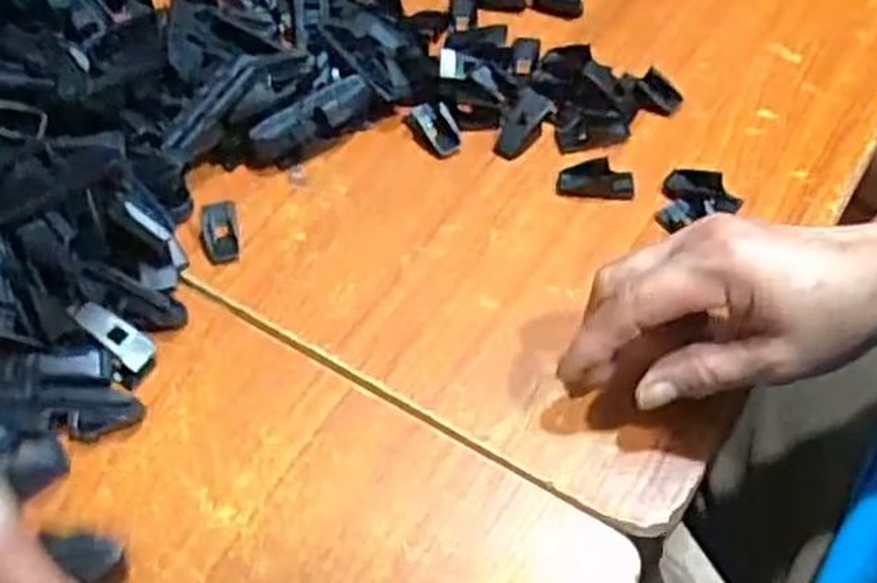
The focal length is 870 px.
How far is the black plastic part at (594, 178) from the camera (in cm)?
49.0
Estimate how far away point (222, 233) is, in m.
0.468
